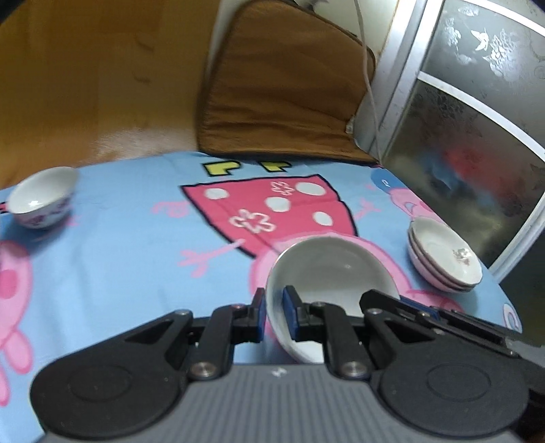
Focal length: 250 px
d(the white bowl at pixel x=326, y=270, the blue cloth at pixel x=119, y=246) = 0.176 meters
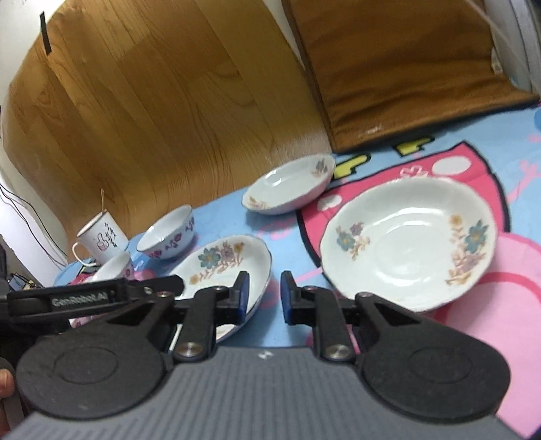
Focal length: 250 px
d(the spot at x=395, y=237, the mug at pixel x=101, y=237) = 0.471 meters
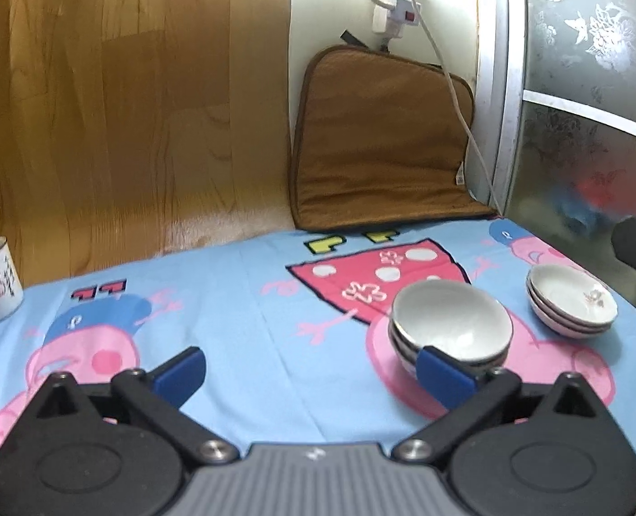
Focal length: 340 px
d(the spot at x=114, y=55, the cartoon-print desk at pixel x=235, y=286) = 0.355 meters
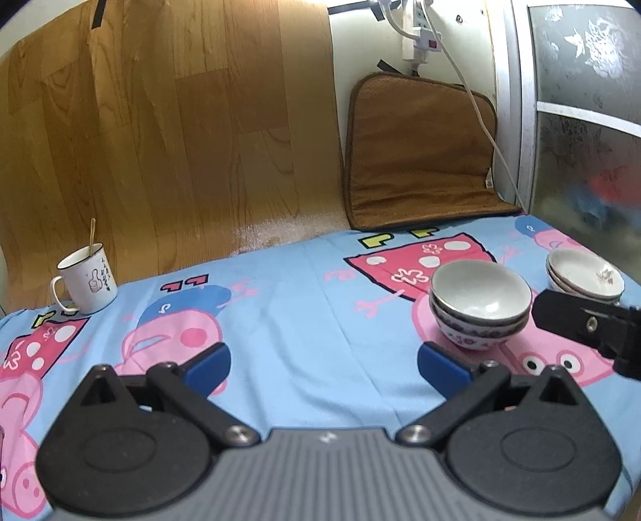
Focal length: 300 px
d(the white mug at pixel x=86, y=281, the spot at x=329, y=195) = 0.446 meters
